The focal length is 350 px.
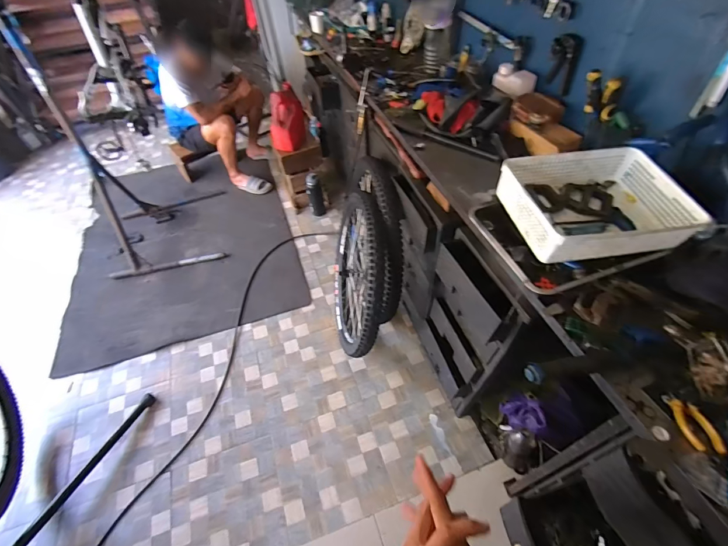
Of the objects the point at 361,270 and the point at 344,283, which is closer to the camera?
the point at 361,270

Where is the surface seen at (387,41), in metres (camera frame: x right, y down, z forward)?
(0.116, -1.162, 1.787)

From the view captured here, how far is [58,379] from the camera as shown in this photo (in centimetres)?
162.9

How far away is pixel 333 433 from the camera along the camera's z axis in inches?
56.84

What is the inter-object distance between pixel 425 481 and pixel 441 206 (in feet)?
2.888

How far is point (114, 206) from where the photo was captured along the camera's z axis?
195.7cm

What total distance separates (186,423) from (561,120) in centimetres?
177.5

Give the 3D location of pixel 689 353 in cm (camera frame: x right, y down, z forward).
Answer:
(59.2, 14.5, 65.0)

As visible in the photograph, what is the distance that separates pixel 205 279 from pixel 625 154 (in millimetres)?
1871

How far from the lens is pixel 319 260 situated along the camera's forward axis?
2034mm

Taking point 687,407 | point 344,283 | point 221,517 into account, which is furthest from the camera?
point 344,283

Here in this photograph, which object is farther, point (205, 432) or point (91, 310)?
point (91, 310)

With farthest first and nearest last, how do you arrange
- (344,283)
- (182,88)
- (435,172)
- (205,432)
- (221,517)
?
(182,88)
(344,283)
(205,432)
(221,517)
(435,172)

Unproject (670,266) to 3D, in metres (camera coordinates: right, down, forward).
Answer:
(0.650, -0.014, 0.760)

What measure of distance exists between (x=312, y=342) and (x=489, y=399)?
0.821 meters

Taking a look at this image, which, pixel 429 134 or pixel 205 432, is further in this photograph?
pixel 205 432

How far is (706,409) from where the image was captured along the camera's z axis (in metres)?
0.610

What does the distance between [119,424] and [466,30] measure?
2130 millimetres

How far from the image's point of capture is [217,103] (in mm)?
2065

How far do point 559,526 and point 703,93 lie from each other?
3.191 feet

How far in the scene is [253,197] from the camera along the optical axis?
2.389m

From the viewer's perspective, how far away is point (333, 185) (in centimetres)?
266.7

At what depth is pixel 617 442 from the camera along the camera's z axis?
676 millimetres
